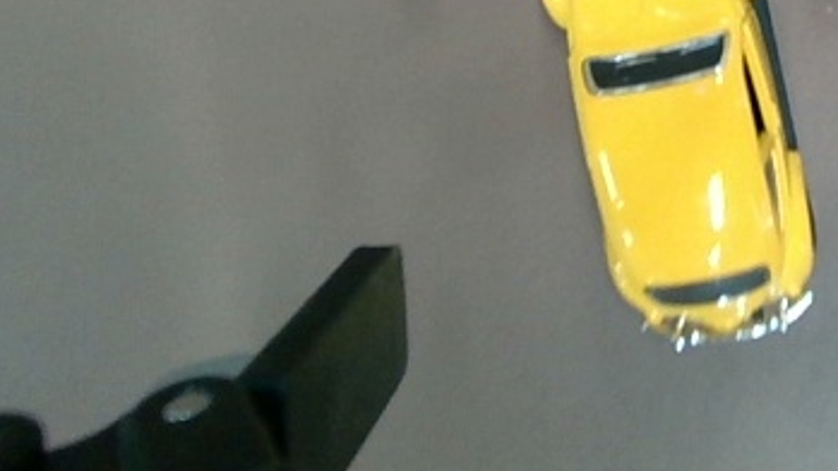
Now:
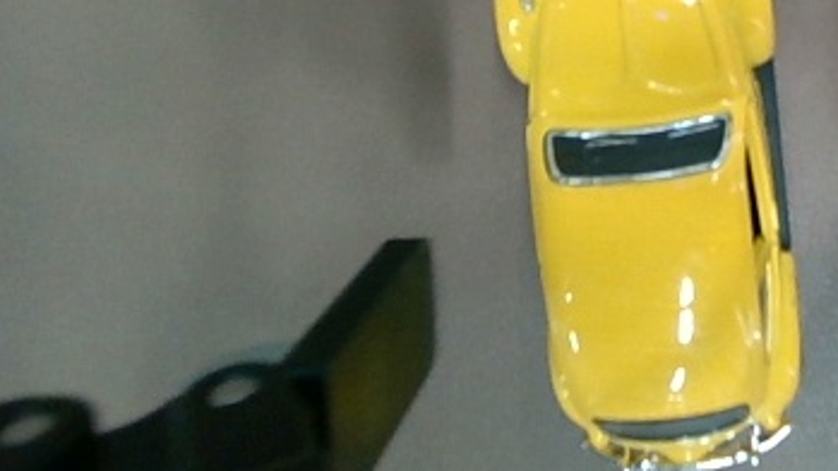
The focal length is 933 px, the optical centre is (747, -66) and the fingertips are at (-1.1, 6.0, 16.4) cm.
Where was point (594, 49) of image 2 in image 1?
out of view
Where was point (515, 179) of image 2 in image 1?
[563, 102]
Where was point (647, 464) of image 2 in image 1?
[695, 337]
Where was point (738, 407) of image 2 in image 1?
[761, 268]
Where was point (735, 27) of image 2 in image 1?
out of view
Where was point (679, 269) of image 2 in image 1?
[699, 160]
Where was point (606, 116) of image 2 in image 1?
[630, 42]
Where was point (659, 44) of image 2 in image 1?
out of view
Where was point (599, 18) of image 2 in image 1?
out of view
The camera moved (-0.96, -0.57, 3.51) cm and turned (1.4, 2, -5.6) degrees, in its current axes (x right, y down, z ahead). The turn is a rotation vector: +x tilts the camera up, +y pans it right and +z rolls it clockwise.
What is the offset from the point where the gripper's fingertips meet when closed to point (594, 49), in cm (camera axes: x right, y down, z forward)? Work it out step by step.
In image 1: out of view, so can't triangulate
Estimated depth ≈ 14.7 cm
Right of the camera = (x - centre x) · depth / focal length = (594 - 747) · 14.7 / 933 = -2.4 cm
Down from the camera = (y - centre y) · depth / focal length = (49 - (-66)) · 14.7 / 933 = 1.8 cm
Offset = (right, down, depth) - fingertips = (-2.4, 1.8, 14.7) - (-1.1, 6.0, 16.4) = (-1.3, -4.2, -1.7) cm
Would closing now pinch that exact spot? no
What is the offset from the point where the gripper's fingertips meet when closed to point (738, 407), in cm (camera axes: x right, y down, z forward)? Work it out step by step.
In image 1: (761, 268)
Lens distortion: small
Corrected for the turn = (761, 268) rotated by (-1.4, -2, 5.6) degrees = (694, 292)
Disparity in y = 292 - 407 = -115 px
Pixels from centre = 292 - (-66) = 358 px
Depth = (focal length · move down - pixels from centre · move ahead) / disparity = (933 · (-0.57) - 358 · 3.51) / (-115) = (-531.81 - 1256.58) / (-115) = -1788.39 / (-115) = 15.6 cm
Right of the camera = (x - centre x) · depth / focal length = (738 - 747) · 15.6 / 933 = -0.2 cm
Down from the camera = (y - centre y) · depth / focal length = (407 - (-66)) · 15.6 / 933 = 7.9 cm
Offset = (right, down, depth) - fingertips = (-0.2, 7.9, 15.6) - (-1.1, 6.0, 16.4) = (0.9, 1.9, -0.8) cm
Would closing now pinch that exact spot? no
